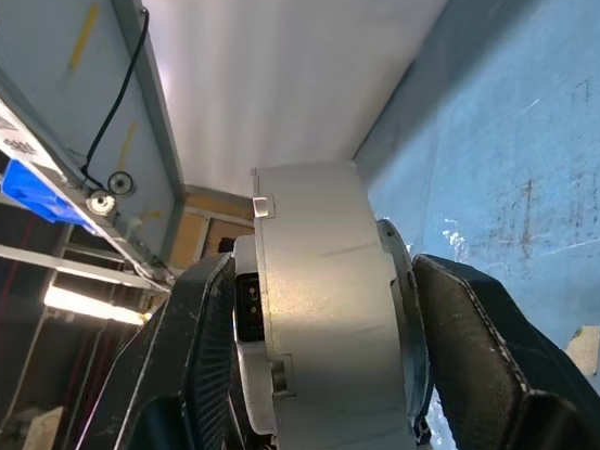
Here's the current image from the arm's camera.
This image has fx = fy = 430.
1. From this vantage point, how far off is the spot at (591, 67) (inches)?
Approximately 10.7 in.
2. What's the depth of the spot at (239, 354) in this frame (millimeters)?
It's roughly 95 mm from the lens.
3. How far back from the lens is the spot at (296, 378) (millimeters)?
The camera is 80 mm from the spot at (296, 378).
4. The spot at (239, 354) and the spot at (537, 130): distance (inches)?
Estimated: 11.7 in.
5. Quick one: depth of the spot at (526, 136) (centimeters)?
Its depth is about 32.2 cm.
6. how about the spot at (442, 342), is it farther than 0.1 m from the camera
No.
